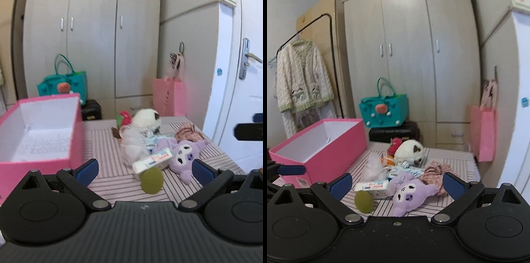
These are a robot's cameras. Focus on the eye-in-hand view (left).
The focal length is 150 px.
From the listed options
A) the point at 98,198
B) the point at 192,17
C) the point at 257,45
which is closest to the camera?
the point at 98,198

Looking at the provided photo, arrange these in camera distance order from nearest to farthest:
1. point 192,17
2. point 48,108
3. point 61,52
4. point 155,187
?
point 155,187
point 48,108
point 192,17
point 61,52

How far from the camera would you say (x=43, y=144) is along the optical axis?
1.204 feet

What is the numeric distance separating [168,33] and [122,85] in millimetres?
547

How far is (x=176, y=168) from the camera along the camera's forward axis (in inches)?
11.45

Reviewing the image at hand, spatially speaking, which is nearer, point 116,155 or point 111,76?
point 116,155

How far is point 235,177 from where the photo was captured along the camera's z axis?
0.269ft

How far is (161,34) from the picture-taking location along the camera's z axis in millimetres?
1040

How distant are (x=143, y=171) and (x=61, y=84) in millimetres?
774

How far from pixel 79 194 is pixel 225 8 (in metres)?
0.799

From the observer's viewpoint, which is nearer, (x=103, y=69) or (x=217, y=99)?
(x=217, y=99)

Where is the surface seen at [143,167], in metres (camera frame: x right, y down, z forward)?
(0.020, 0.063, 0.257)

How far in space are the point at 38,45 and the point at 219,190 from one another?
1.196m

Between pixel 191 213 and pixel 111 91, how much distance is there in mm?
1161

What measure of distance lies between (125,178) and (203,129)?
576 millimetres

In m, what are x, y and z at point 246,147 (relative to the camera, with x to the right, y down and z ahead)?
(0.819, 0.126, 0.844)

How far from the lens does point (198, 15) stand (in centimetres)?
56.1

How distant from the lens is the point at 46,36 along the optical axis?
77.5 cm

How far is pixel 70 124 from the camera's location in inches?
17.25

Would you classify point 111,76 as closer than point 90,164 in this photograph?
No

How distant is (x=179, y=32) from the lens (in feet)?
2.554

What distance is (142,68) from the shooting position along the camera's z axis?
112.3cm

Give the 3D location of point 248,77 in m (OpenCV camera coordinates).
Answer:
(0.615, -0.282, 0.582)
